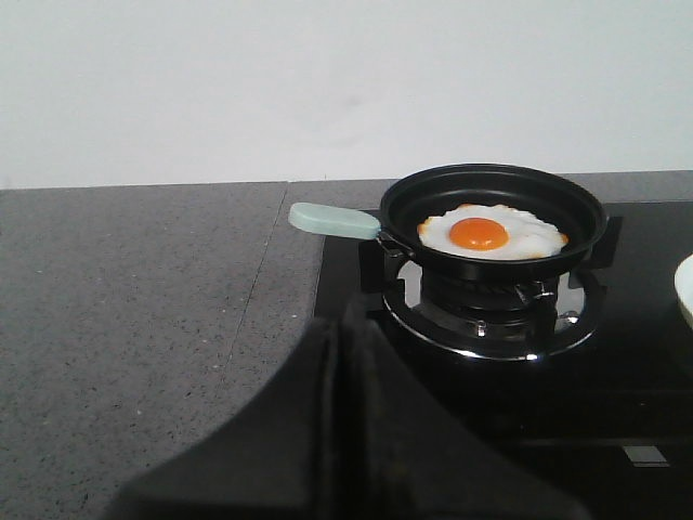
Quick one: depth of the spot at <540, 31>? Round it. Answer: Roughly 61 cm.
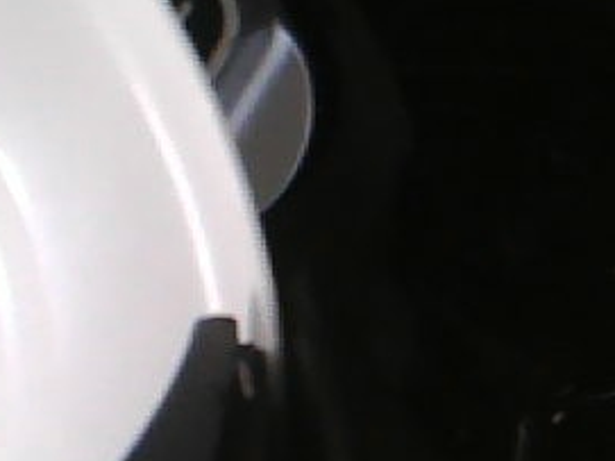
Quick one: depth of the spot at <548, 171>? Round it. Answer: Roughly 17 cm.
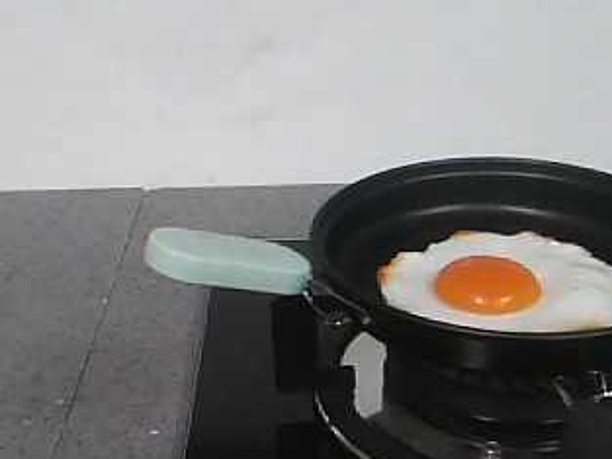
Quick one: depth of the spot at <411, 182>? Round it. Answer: Roughly 48 cm.
